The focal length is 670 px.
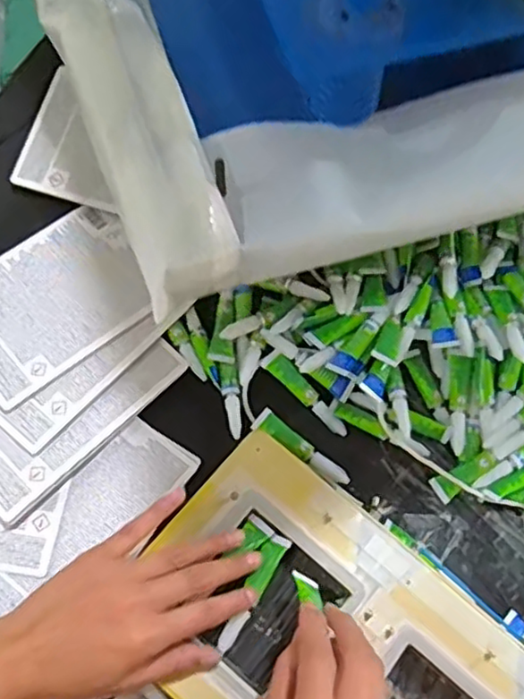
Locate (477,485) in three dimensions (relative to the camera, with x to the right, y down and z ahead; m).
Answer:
(0.159, 0.100, 0.479)

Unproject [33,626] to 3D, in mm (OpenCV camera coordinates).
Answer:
(-130, 158, 376)

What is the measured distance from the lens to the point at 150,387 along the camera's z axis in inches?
19.70

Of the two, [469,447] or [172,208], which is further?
[469,447]

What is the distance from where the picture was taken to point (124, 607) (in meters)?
0.37

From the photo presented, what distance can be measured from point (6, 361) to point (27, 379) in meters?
0.02

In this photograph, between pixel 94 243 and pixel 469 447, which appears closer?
pixel 469 447

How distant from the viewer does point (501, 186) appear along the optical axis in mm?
442

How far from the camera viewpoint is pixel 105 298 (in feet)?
1.71

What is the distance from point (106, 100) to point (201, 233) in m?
0.11

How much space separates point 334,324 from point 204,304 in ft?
0.34

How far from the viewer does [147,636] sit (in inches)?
14.56

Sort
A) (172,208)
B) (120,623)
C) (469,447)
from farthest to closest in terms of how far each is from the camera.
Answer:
(469,447)
(172,208)
(120,623)

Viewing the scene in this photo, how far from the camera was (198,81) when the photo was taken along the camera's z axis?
441 millimetres

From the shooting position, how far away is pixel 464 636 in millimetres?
423

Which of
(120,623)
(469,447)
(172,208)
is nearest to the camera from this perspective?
(120,623)

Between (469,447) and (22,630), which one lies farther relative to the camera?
(469,447)

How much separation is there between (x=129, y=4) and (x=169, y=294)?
196 mm

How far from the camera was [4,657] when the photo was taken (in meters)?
0.36

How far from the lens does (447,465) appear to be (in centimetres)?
49.6

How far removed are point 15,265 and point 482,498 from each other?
40.0 cm

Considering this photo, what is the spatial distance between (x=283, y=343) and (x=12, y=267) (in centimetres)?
22.2

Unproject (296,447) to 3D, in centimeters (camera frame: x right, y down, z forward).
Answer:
(2.6, 7.2, 48.9)
